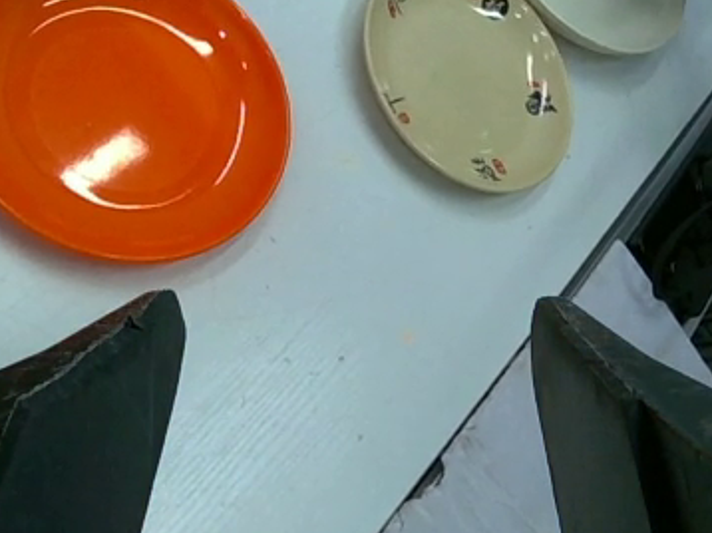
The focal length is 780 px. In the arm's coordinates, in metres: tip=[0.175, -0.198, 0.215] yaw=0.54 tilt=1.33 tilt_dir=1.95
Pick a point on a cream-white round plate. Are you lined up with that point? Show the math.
Cream-white round plate: pixel (464, 62)
Spot straight below the gripper: (97, 435)
Error right in the picture ≈ 0.183 m
Error up in the picture ≈ 0.233 m
Picture right, in the arm's axes = (cos(yaw), sin(yaw)) = (cos(0.54), sin(0.54)) = (0.858, 0.514)
Picture up, in the arm's axes = (-sin(yaw), cos(yaw)) = (-0.514, 0.858)
Move = error right × picture right + error up × picture up = 0.183 × (0.858, 0.514) + 0.233 × (-0.514, 0.858) = (0.037, 0.294) m
Goal = tip + move = (0.175, -0.198) + (0.037, 0.294) = (0.212, 0.096) m
Length of the move = √(0.037² + 0.294²) = 0.296 m
Lined up (within 0.02 m)? 0.296 ≥ 0.02, so no
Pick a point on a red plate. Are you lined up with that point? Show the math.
Red plate: pixel (114, 102)
Spot straight below the gripper: (97, 435)
Error right in the picture ≈ -0.015 m, after correcting for the viewing angle (in raw pixels, the point is right of the landing spot)
Error up in the picture ≈ 0.142 m
Picture right, in the arm's axes = (cos(yaw), sin(yaw)) = (cos(0.54), sin(0.54)) = (0.858, 0.514)
Picture up, in the arm's axes = (-sin(yaw), cos(yaw)) = (-0.514, 0.858)
Move = error right × picture right + error up × picture up = -0.015 × (0.858, 0.514) + 0.142 × (-0.514, 0.858) = (-0.086, 0.114) m
Goal = tip + move = (0.175, -0.198) + (-0.086, 0.114) = (0.089, -0.084) m
Length of the move = √((-0.086)² + 0.114²) = 0.143 m
Lined up (within 0.02 m)? 0.143 ≥ 0.02, so no
